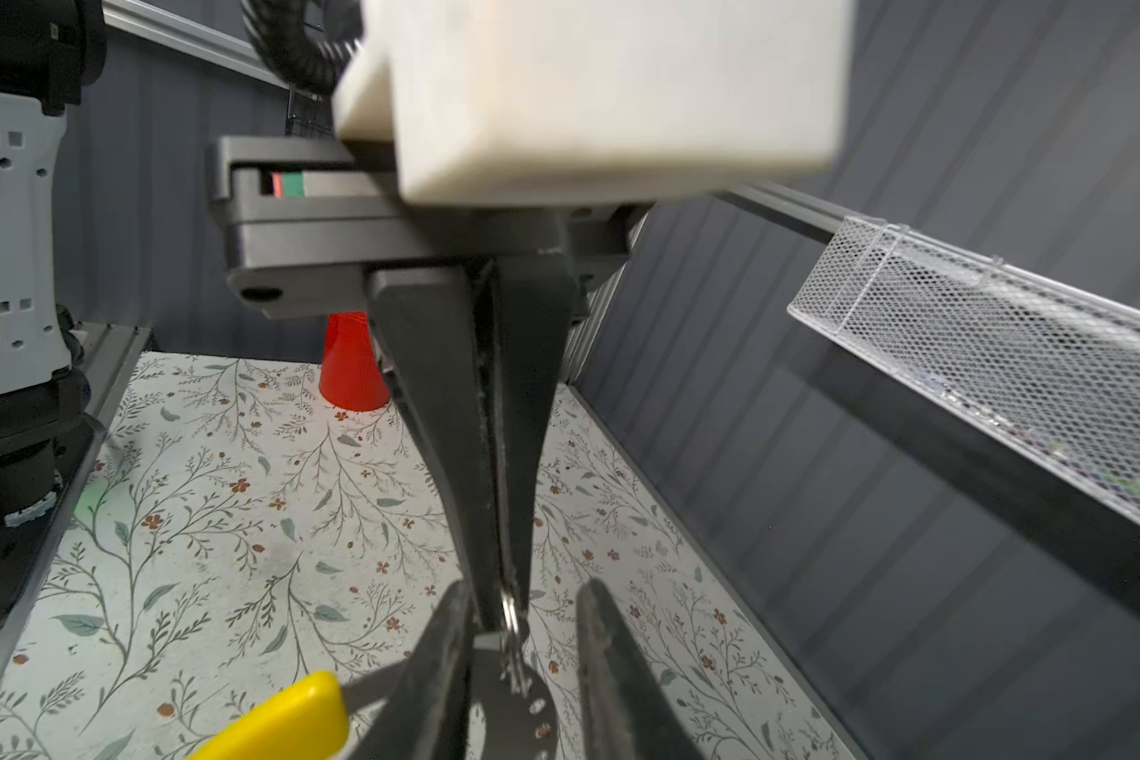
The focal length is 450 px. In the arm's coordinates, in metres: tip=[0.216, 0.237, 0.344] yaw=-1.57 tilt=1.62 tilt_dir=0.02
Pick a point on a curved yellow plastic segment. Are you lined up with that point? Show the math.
Curved yellow plastic segment: at (295, 728)
Where the gripper would land if lowered vertically: below the image
Offset right in the image: about -0.036 m
Offset up in the image: about -0.013 m (measured parallel to the ground, though from here the point appears above the landing spot)
Image right, in the arm's axes = (cos(yaw), sin(yaw)) = (cos(-1.57), sin(-1.57)) = (0.001, -1.000)
Image up, in the arm's axes = (-sin(yaw), cos(yaw)) = (1.000, 0.001)
Move = offset right * image right + offset up * image up = -0.036 * (0.001, -1.000) + (-0.013) * (1.000, 0.001) = (-0.013, 0.036) m
New position = tip + move = (0.216, 0.237) + (-0.013, 0.036) = (0.203, 0.273) m
Length of the move = sqrt((-0.013)^2 + 0.036^2) = 0.038 m
Lined up (within 0.02 m)? 0.038 >= 0.02, so no
